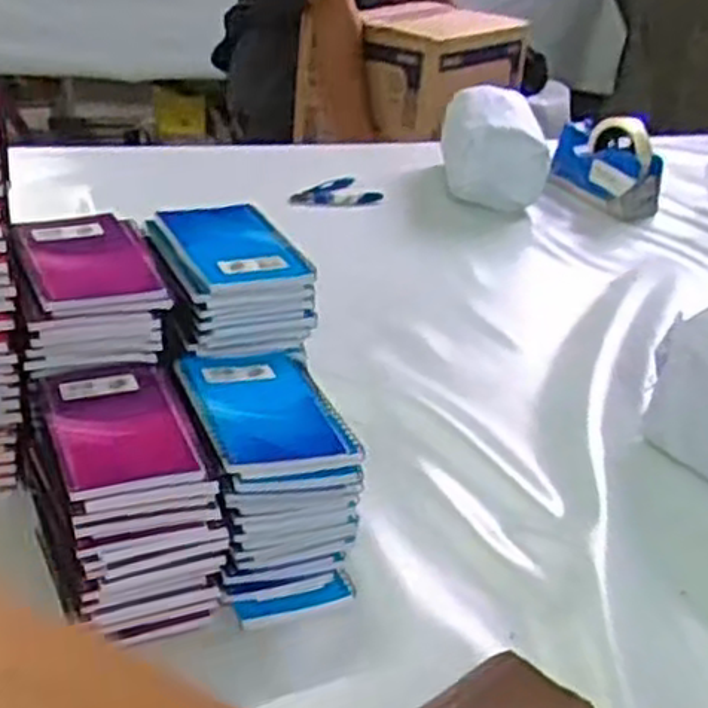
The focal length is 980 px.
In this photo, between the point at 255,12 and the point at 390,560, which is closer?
the point at 390,560

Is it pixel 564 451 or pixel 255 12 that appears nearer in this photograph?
pixel 564 451

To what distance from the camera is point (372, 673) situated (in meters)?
0.64

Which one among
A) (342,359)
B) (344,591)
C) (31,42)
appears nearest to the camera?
(344,591)

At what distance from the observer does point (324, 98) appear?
1802mm

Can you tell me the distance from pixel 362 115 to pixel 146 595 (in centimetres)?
127.7

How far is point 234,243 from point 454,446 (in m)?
0.27

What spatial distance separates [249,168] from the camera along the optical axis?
1369mm

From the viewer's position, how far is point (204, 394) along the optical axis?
2.182 feet

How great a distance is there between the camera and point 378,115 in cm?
173.1

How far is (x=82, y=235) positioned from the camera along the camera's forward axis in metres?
0.75

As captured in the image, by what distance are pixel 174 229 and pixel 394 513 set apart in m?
0.29

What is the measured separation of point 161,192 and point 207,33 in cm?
148.9

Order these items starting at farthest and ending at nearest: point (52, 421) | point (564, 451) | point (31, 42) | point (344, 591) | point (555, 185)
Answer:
point (31, 42)
point (555, 185)
point (564, 451)
point (344, 591)
point (52, 421)

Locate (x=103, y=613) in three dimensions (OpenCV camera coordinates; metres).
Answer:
(-0.157, 0.163, 0.606)

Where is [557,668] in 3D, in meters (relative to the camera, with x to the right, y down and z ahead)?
(0.132, 0.205, 0.636)

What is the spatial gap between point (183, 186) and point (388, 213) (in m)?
0.28

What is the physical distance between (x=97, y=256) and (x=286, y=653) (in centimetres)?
31.5

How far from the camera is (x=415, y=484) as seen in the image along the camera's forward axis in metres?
0.82

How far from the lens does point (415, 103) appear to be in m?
1.69

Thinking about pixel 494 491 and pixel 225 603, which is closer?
pixel 225 603

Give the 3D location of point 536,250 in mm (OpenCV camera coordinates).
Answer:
(241, -136, 1308)

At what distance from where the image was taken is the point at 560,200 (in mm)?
1441
